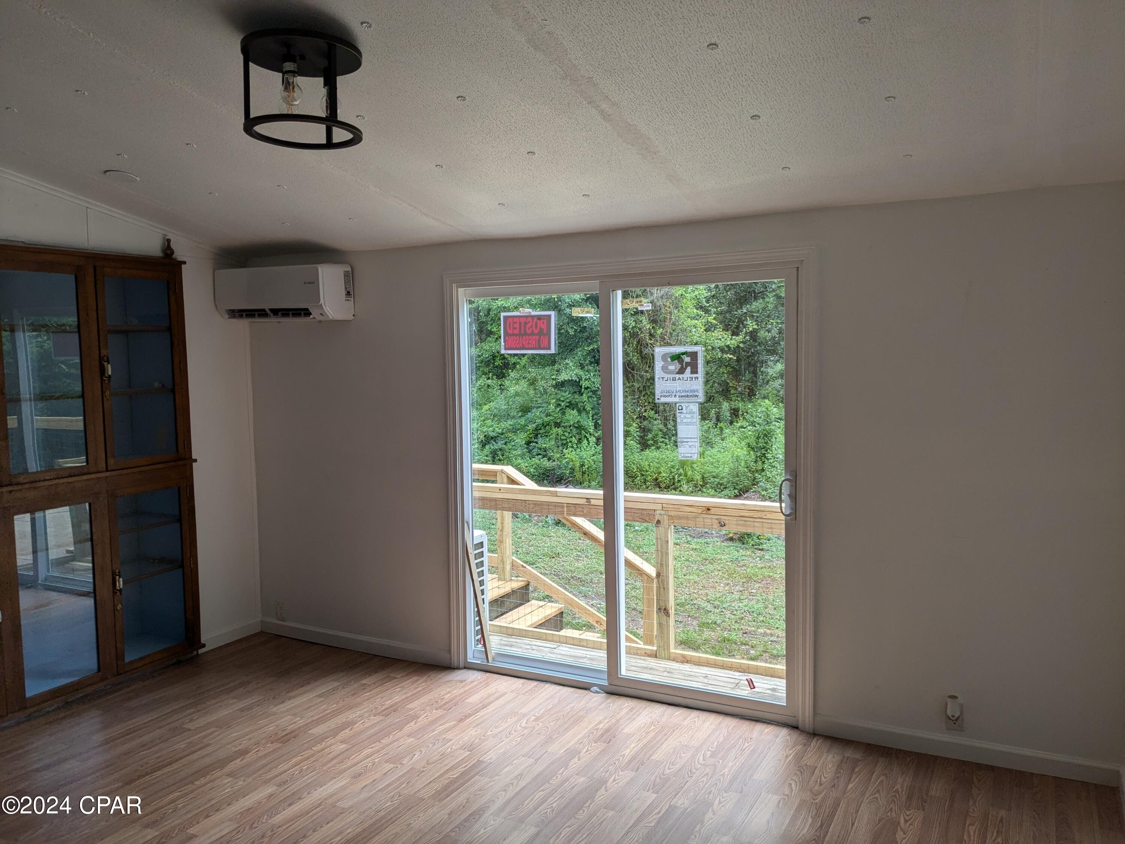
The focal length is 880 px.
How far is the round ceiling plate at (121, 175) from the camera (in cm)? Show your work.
Opposite edges: (103, 173), (139, 179)
Real size ≈ 16.3 cm
Apparent size = √((139 − 103)² + (179 − 173)²) = 36 px
Distance from the camera = focal length × real size ÷ apparent size = 880 × 16.3 ÷ 36 = 398.4 cm
